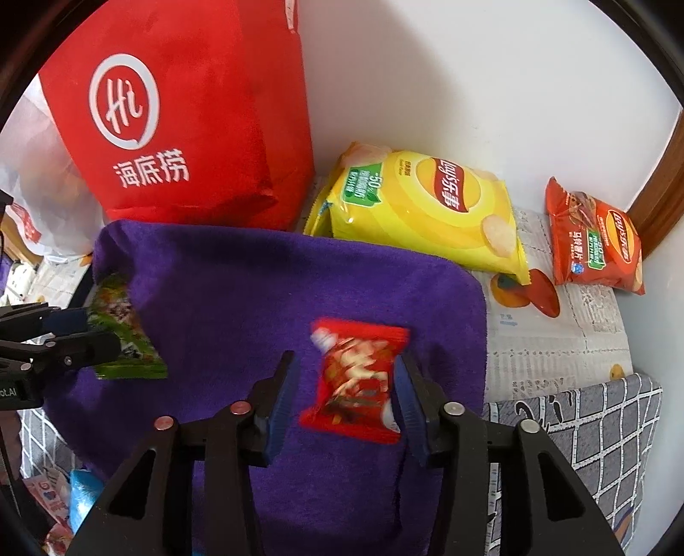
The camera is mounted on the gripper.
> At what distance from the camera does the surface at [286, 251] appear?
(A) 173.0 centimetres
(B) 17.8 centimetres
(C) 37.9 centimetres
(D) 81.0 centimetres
B
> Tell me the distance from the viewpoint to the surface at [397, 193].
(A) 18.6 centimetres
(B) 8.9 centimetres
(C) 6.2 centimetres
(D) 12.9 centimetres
A
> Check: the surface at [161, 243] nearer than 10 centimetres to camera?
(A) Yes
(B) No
B
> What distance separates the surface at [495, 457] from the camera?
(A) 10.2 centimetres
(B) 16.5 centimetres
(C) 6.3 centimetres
C
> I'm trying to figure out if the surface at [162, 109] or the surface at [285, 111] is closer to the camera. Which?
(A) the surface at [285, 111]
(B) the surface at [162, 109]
B
